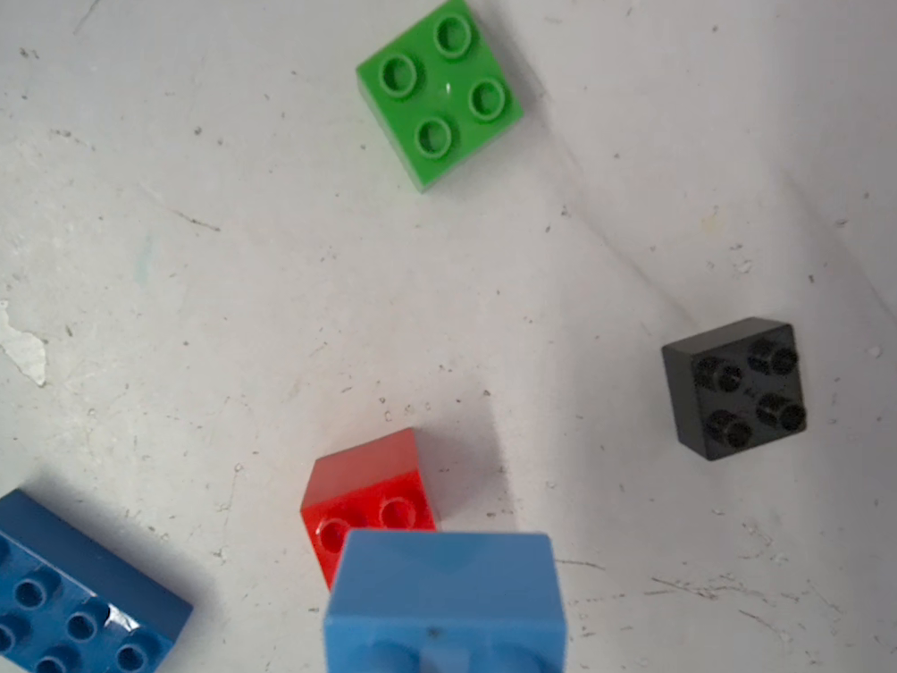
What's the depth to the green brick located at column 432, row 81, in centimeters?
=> 15.3 centimeters
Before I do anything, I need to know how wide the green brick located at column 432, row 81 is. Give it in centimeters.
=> 3.3 centimeters
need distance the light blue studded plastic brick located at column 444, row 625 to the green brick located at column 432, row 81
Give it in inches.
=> 5.0 inches
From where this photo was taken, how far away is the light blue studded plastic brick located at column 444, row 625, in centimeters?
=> 7.3 centimeters
